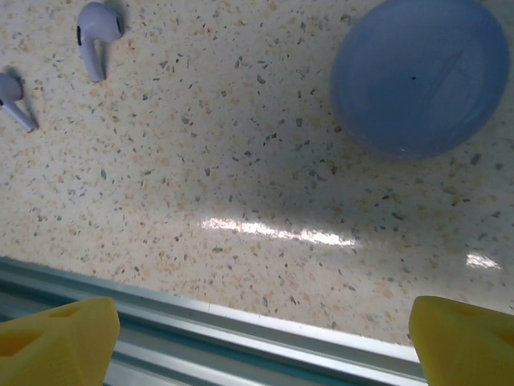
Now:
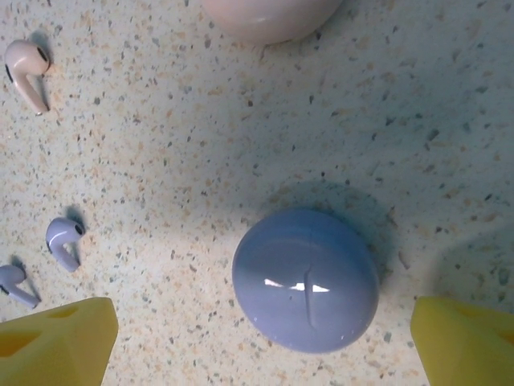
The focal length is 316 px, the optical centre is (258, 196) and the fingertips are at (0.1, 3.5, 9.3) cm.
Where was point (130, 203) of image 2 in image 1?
out of view
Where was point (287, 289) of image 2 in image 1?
[412, 68]
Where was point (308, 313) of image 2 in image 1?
[431, 99]
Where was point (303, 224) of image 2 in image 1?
out of view
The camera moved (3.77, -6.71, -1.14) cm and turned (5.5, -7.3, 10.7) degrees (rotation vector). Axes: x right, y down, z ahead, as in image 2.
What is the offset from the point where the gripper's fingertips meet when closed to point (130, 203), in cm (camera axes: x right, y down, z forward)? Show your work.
Same point in image 1: out of view, so can't triangulate
Estimated depth ≈ 14.7 cm
Right of the camera = (x - centre x) × depth / focal length = (130 - 258) × 14.7 / 316 = -6.0 cm
Down from the camera = (y - centre y) × depth / focal length = (203 - 196) × 14.7 / 316 = 0.3 cm
Offset = (right, down, depth) - fingertips = (-6.0, 0.3, 14.7) - (0.1, 3.5, 9.3) = (-6.1, -3.2, 5.4) cm
Is that point where the fingertips would close? no
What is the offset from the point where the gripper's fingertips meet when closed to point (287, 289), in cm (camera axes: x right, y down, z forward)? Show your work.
Same point in image 1: (412, 68)
Lens distortion: small
With the camera's turn undone = (412, 68) rotated by (-5.5, 7.3, -10.7) degrees = (432, 64)
Shift in y = 64 - 289 = -225 px
Pixels from centre = 64 - 196 = -132 px
Depth = (focal length × move down - pixels from centre × move ahead) / shift = (316 × (-6.71) - (-132) × (-1.14)) / (-225) = (-2120.36 - 150.48) / (-225) = -2270.84 / (-225) = 10.1 cm
Right of the camera = (x - centre x) × depth / focal length = (287 - 258) × 10.1 / 316 = 0.9 cm
Down from the camera = (y - centre y) × depth / focal length = (289 - 196) × 10.1 / 316 = 3.0 cm
Offset = (right, down, depth) - fingertips = (0.9, 3.0, 10.1) - (0.1, 3.5, 9.3) = (0.8, -0.5, 0.8) cm
Is that point where the fingertips would close? maybe
